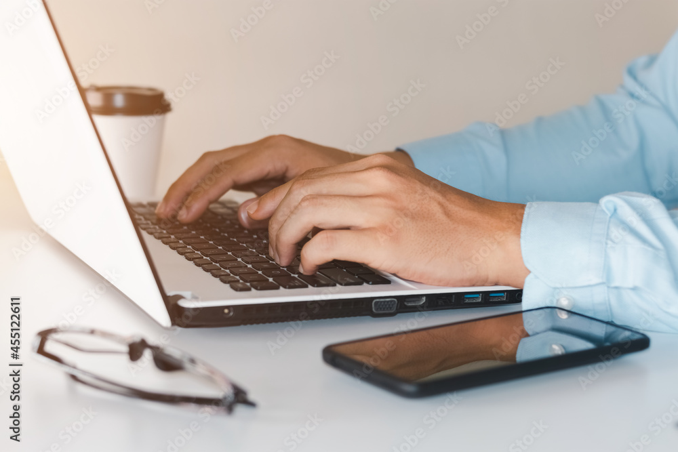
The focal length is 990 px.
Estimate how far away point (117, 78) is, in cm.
121.5
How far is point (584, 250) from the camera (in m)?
0.553
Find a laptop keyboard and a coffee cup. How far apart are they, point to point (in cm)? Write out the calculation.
Laptop keyboard: at (243, 251), depth ≈ 63.1 cm
Coffee cup: at (131, 134), depth ≈ 88.8 cm
Offset in the image plane ≈ 15.9 cm
Depth offset = 88.8 - 63.1 = 25.7 cm
Total distance = √(offset in the image plane² + depth offset²) = √(15.9² + 25.7²) = 30.2 cm
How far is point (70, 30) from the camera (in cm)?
116.6
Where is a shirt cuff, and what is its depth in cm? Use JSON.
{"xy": [565, 257], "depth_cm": 55.4}
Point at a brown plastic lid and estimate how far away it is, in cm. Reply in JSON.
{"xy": [126, 100], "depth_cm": 87.7}
